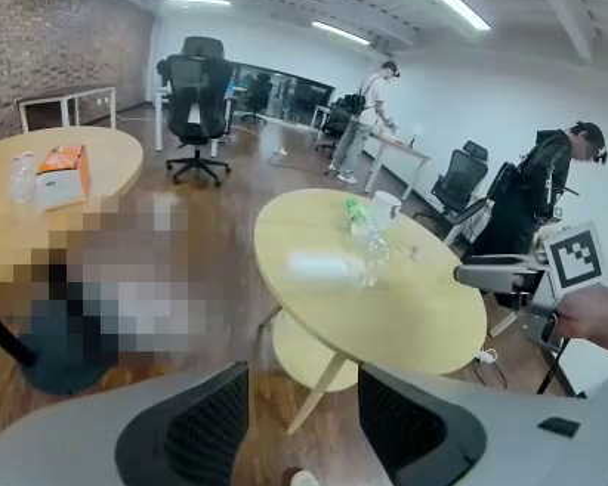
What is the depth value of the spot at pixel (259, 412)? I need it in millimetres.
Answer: 727 mm
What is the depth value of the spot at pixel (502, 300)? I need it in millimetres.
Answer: 262 mm
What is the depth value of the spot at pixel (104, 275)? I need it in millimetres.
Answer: 963 mm
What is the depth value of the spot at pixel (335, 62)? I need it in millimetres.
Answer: 4614 mm
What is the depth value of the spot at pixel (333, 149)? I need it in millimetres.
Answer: 4333 mm
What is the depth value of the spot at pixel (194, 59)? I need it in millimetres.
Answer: 1264 mm
